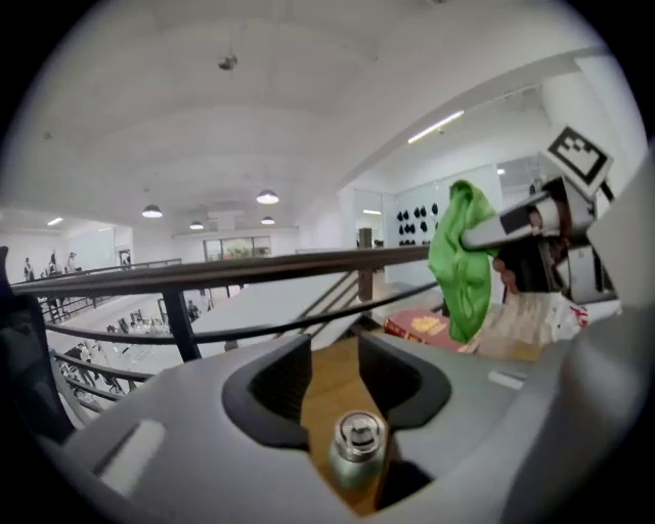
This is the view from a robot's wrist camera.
Determine whether the spot at pixel (373, 312) is positioned at a distance of less than 400cm from the camera.
yes
hey which is further back, the spot at pixel (285, 142) or the spot at pixel (288, 124)
the spot at pixel (285, 142)
From the camera, how far is the spot at pixel (207, 221)? Round it.
approximately 495cm
For this image, determine the depth of the spot at pixel (307, 305). Round it.
approximately 203cm
Looking at this photo, what's the depth of the spot at pixel (345, 268)? Round it.
approximately 53cm
Quick check: how far is the spot at pixel (373, 312) from the spot at pixel (207, 221)? Round it.
approximately 652cm
